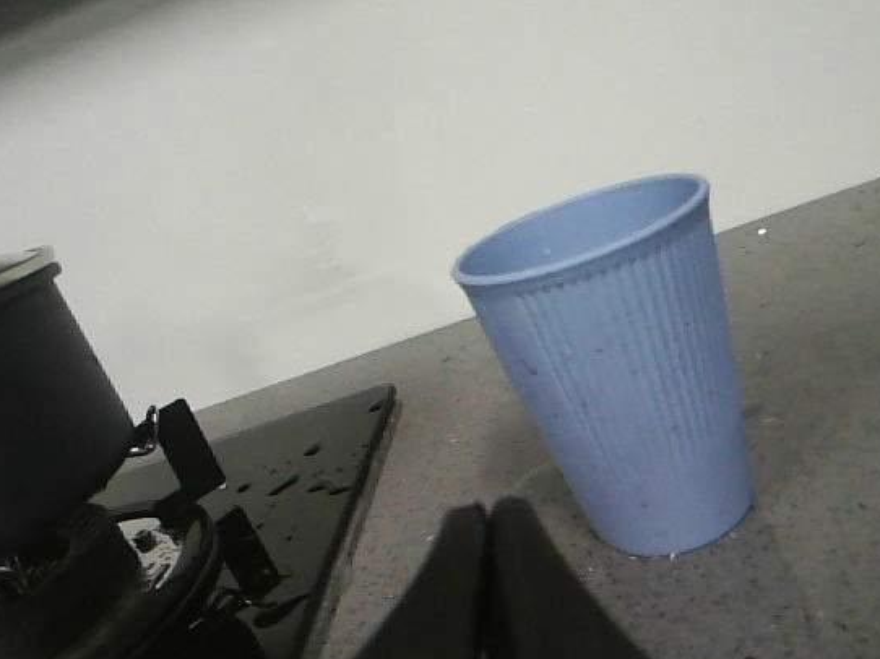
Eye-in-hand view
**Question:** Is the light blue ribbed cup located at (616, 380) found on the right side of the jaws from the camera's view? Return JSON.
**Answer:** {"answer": true}

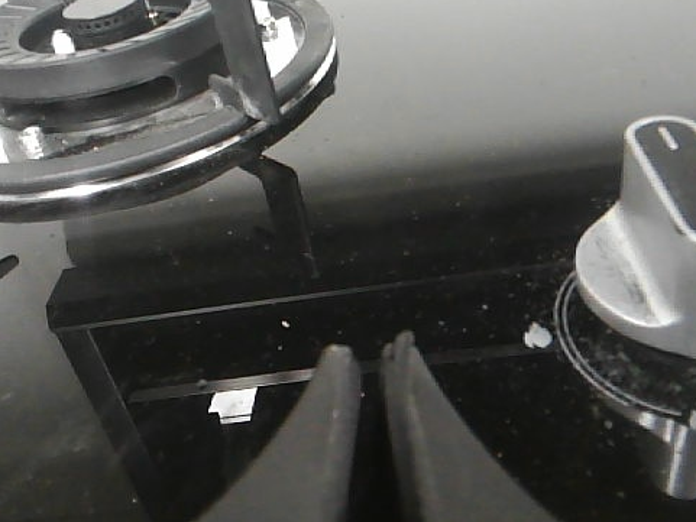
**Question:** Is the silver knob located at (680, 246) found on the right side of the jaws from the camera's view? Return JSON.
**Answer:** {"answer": true}

